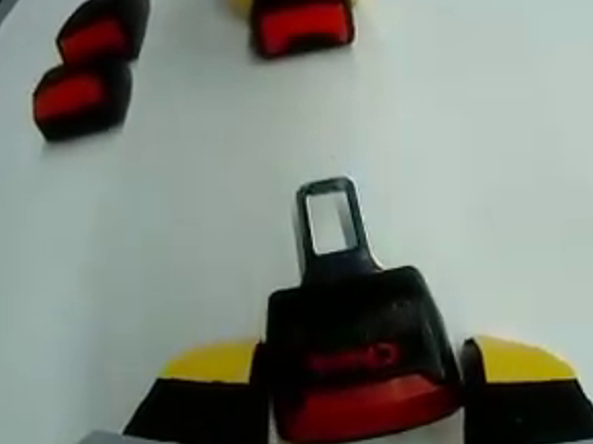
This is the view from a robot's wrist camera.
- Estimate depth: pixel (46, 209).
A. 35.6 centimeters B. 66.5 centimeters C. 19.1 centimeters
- C
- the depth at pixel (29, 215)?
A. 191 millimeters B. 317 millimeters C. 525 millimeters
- A
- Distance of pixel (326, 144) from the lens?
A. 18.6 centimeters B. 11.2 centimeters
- A
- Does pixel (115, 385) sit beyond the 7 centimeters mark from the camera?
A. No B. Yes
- B
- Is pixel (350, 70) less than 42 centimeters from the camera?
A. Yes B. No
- A
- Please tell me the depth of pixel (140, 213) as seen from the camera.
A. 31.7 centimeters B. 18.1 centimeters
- B
